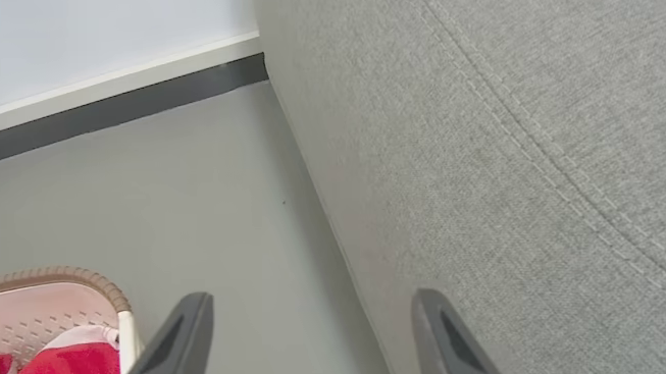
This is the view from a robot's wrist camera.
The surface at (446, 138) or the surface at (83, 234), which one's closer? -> The surface at (446, 138).
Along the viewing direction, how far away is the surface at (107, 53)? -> 65.0 cm.
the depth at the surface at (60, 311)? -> 40.3 cm.
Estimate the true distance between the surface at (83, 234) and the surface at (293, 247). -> 25.3 cm.
